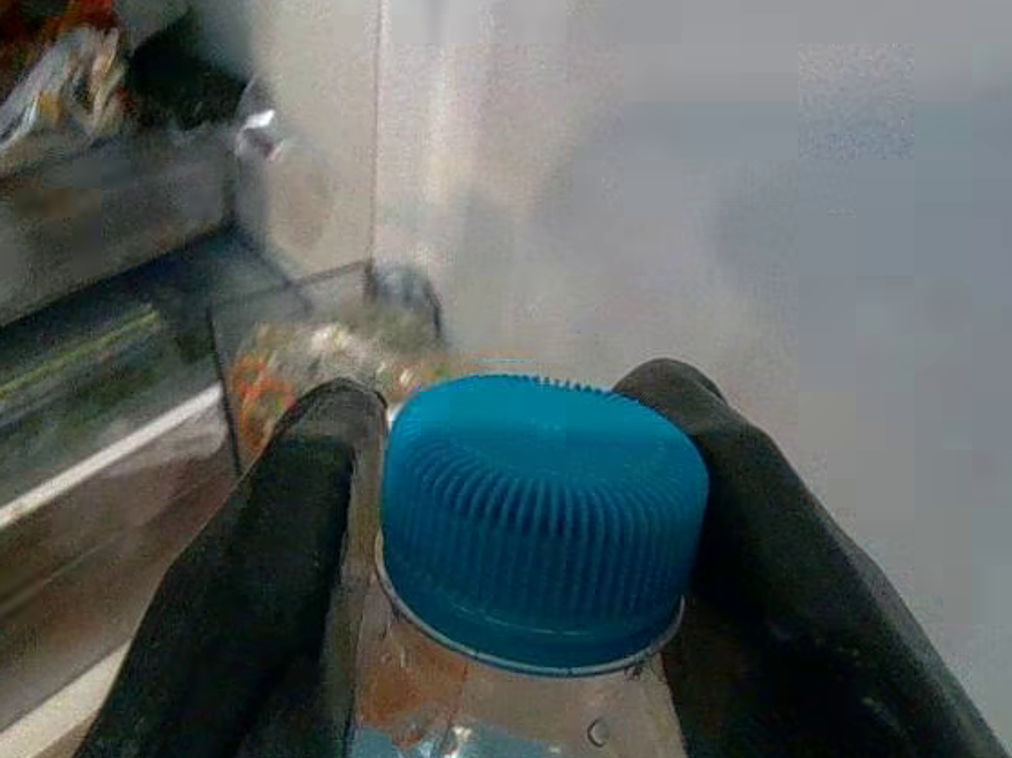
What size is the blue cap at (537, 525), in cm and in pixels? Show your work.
Physical size ≈ 2.9 cm
Edges: (382, 498), (693, 553)
Size in the image = sqrt((693 - 382)^2 + (553 - 498)^2) = 316 px
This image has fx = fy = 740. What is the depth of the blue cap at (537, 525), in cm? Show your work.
Depth = focal length * physical size / size in the image = 740 * 2.9 / 316 = 6.8 cm
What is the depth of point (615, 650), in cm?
6.6
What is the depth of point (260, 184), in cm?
48.5
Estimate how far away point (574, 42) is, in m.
0.23
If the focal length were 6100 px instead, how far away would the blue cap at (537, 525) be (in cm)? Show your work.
Depth = focal length * physical size / size in the image = 6100 * 2.9 / 316 = 56.0 cm
